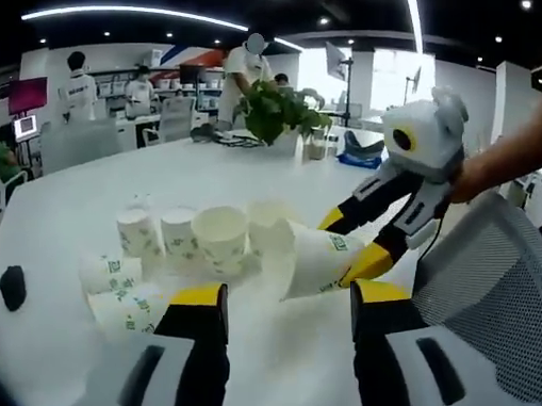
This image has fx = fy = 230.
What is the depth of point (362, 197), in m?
0.230
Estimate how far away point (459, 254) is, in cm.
25.4
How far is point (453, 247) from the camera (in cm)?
27.0
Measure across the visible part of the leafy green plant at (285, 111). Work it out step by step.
True span ~ 22.5 cm
Edges: (263, 139), (299, 95)
Span in pixels = sqrt((299 - 263)**2 + (139 - 95)**2) = 57 px
